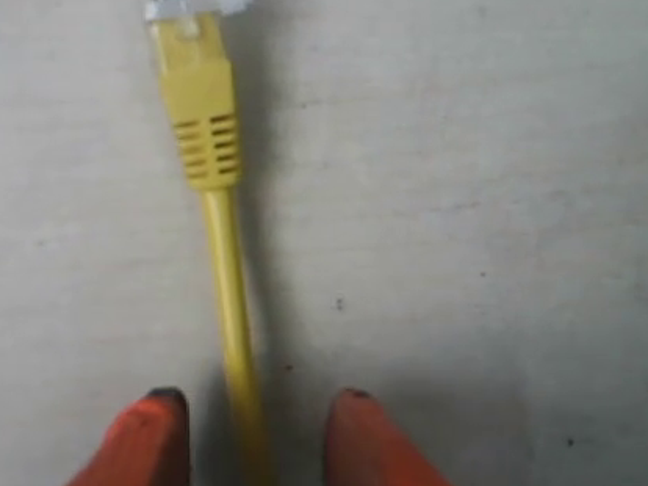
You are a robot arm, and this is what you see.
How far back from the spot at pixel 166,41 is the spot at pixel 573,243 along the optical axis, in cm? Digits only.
2.9
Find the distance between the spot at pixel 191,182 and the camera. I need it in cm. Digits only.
11.2
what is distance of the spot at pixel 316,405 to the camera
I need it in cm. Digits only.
13.1
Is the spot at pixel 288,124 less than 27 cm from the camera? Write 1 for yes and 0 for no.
1
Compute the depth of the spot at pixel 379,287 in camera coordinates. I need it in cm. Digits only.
13.0
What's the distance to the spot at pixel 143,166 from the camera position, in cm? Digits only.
12.3
